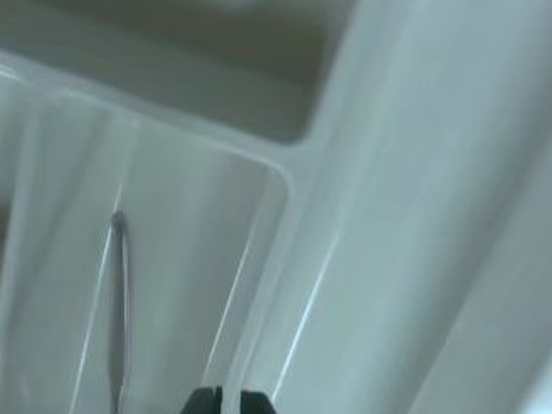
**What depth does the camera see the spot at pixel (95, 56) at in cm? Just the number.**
18

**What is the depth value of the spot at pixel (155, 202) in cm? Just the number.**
21

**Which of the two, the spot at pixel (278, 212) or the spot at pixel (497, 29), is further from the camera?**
spot at pixel (278, 212)

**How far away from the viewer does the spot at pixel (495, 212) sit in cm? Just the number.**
19

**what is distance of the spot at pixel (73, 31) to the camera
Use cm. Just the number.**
19

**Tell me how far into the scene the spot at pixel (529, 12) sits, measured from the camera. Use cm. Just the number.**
18

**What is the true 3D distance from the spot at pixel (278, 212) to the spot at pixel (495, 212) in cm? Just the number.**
7

